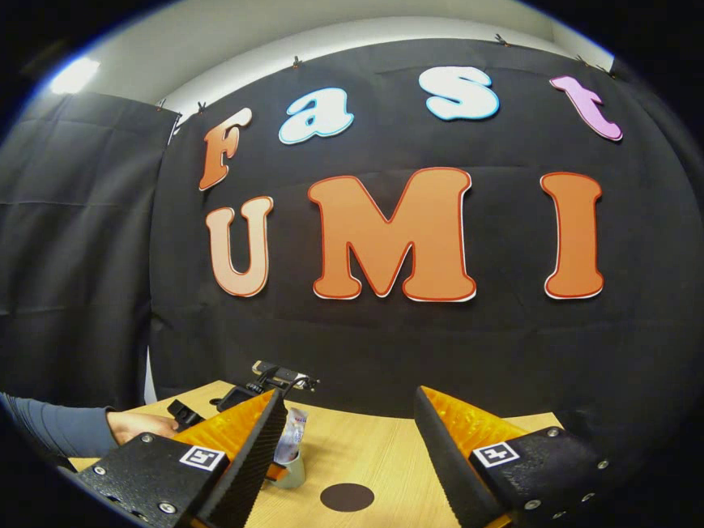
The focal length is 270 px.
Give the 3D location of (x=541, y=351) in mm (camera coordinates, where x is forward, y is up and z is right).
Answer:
(406, -197, 401)

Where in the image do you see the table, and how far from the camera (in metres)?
(391,452), 0.402 metres

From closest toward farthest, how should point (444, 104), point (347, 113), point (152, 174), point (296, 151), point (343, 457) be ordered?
point (343, 457) < point (444, 104) < point (347, 113) < point (296, 151) < point (152, 174)

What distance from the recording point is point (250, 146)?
0.695 metres

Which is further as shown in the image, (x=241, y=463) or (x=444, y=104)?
(x=444, y=104)

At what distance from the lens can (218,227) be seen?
2.415 ft

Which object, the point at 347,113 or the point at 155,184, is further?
the point at 155,184

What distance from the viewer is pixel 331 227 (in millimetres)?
573

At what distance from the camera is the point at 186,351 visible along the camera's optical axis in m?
0.758

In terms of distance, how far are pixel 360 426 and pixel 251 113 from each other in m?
1.128

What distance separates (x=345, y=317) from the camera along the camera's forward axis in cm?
57.7

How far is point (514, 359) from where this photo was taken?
430 millimetres

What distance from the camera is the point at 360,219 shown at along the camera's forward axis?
1.789ft

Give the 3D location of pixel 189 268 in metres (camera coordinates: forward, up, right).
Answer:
(0.780, -0.008, -0.569)

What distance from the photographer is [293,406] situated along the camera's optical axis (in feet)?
2.062

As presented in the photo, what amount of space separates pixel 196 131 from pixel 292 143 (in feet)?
1.906

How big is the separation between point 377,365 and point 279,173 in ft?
1.991

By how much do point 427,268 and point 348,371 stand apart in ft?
1.103
